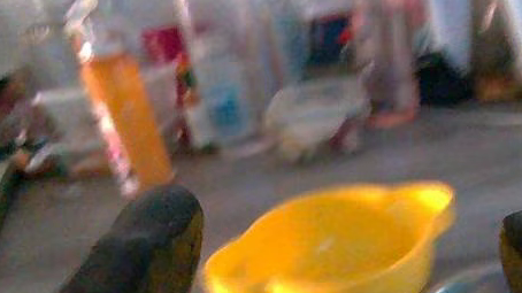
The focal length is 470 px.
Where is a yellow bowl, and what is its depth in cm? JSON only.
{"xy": [336, 260], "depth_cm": 28.0}
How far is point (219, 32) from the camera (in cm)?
52.1
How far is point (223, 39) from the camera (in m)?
0.53
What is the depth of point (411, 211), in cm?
27.1
